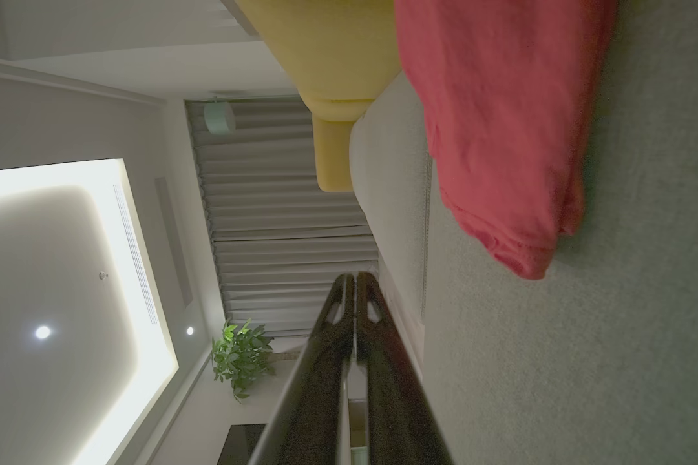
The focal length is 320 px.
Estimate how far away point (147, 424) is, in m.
2.862
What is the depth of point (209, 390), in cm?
346.7
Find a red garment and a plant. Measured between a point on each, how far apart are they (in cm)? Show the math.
Red garment: pixel (502, 57), depth: about 15.0 cm
Plant: pixel (240, 351), depth: about 342.5 cm
Difference across the image: about 168.4 cm
Depth difference = 342.5 - 15.0 = 327.5 cm
Straight-line distance = sqrt(difference across the image^2 + depth difference^2) = sqrt(168.4^2 + 327.5^2) = 368.3 cm
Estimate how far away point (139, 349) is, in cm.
286.7
